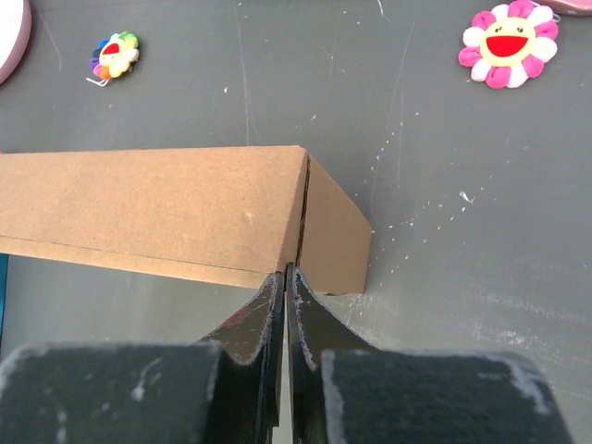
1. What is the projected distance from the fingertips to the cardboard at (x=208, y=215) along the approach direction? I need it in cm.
2.7 centimeters
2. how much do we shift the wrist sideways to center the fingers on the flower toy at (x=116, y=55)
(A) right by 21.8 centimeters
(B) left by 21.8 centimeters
B
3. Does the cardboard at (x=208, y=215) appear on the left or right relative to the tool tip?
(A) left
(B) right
A
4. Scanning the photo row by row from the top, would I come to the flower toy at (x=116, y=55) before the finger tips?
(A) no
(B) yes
B
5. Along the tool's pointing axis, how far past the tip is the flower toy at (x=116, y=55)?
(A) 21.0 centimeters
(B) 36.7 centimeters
B
